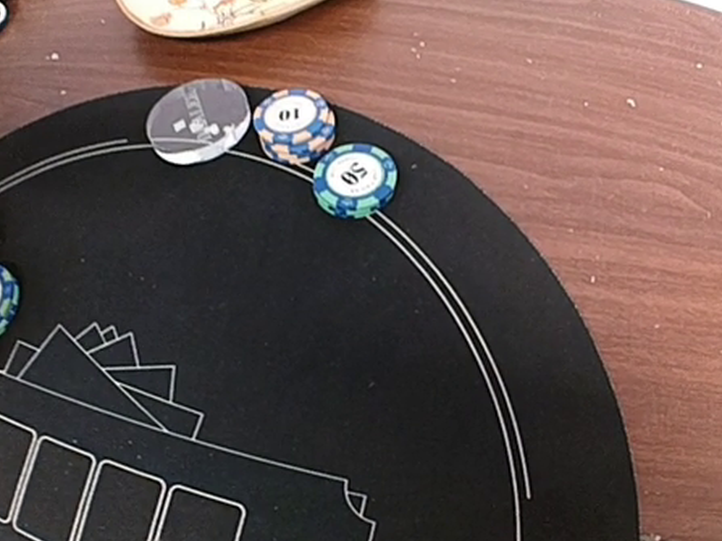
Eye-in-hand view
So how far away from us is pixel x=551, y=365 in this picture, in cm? The depth is 21.8 cm.
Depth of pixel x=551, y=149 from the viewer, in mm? Somewhere near 281 mm.
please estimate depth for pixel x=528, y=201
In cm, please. Around 26.4 cm.
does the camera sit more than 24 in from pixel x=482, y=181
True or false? false
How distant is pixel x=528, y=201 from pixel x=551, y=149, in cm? The distance is about 4.1 cm.
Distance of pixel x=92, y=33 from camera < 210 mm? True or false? false
